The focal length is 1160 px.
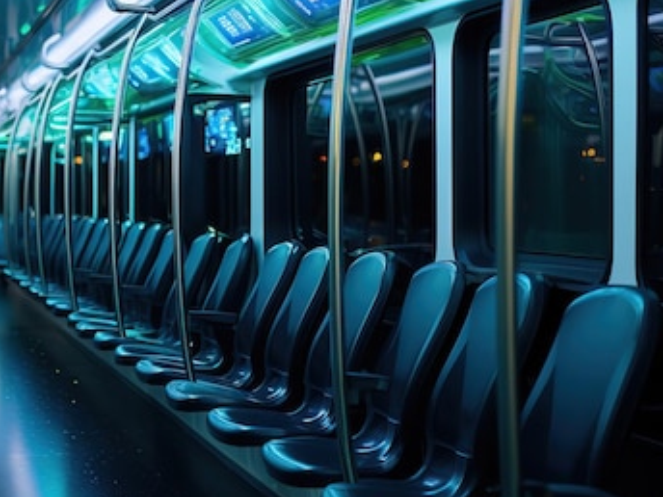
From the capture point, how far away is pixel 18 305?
44.7 ft

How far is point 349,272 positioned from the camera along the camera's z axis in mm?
4424

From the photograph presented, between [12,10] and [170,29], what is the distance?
10.6 feet

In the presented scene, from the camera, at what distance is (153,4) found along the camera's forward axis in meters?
5.75

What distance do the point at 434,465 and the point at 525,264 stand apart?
1.19 meters

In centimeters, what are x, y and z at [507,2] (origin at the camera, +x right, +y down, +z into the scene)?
(34, -47, 224)

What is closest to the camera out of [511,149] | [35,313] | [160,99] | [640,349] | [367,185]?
[511,149]

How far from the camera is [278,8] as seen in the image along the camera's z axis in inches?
227

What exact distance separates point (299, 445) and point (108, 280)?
4.41 metres

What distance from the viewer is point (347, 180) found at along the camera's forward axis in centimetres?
862

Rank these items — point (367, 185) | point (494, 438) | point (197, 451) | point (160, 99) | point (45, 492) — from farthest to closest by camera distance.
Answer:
1. point (160, 99)
2. point (367, 185)
3. point (197, 451)
4. point (45, 492)
5. point (494, 438)

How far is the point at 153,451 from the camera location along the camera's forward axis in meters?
5.68

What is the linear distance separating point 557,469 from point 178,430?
11.9 ft

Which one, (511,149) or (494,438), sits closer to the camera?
(511,149)

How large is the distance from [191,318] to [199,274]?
627 millimetres

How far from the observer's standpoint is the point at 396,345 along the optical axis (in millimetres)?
3958

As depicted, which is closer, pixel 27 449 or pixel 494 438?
pixel 494 438

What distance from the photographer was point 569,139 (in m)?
4.98

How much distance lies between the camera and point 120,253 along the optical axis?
881 centimetres

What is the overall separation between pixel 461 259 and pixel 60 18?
6.35m

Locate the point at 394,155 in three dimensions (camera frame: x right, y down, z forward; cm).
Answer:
(44, -66, 822)

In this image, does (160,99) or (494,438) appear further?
(160,99)

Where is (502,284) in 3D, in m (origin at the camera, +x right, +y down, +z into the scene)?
(0.32, 0.07, 2.20)
